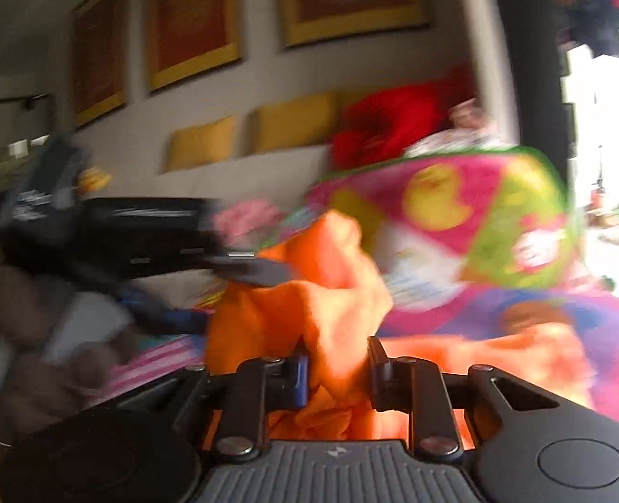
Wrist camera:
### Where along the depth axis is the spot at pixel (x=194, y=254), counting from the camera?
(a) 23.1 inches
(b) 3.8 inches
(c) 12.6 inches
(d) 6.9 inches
(d) 6.9 inches

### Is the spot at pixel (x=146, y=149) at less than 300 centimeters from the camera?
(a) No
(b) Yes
(b) Yes

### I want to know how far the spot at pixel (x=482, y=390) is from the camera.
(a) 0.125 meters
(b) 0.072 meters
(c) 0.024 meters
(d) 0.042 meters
(b) 0.072 meters

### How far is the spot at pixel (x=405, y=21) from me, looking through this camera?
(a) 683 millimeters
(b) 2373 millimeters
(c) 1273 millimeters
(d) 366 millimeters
(c) 1273 millimeters

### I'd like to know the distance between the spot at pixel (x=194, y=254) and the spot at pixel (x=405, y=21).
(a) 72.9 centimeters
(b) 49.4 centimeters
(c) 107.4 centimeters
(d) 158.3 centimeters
(d) 158.3 centimeters

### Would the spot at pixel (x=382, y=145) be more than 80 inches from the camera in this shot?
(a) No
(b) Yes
(a) No

